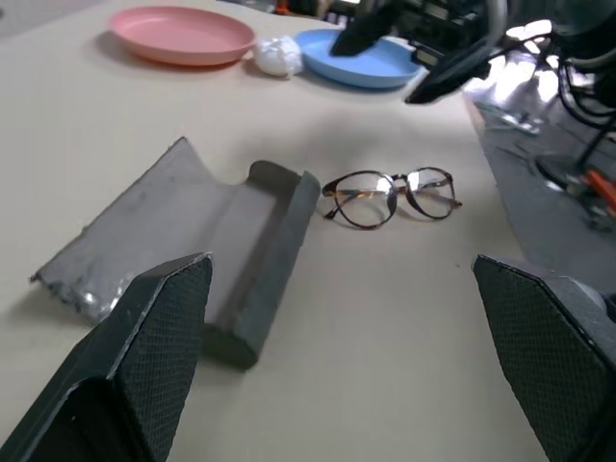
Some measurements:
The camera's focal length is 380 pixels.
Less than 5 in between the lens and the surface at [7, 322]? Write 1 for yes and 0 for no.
0
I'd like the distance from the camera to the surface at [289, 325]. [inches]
Looks like 8.8 in.
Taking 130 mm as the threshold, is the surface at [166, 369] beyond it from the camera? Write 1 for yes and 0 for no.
0
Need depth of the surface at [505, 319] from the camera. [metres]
Around 0.086 m.
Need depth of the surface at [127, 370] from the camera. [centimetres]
Maybe 5.9 cm.
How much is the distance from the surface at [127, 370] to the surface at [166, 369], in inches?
Roughly 0.5 in in a straight line.
